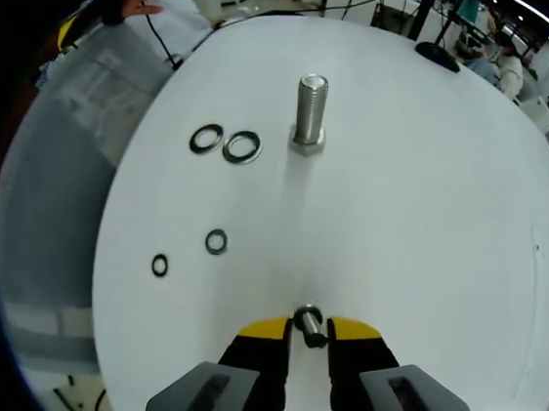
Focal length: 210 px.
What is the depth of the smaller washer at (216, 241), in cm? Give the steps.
Physical span ≈ 1.9 cm
Edge pixels: (216, 229), (216, 255)
Span in pixels = 255 - 229 = 26 px
Depth = focal length · physical span / span in pixels = 210 · 1.9 / 26 = 15.3 cm
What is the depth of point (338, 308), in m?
0.14
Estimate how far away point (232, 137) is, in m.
0.17
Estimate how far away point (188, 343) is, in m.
0.12
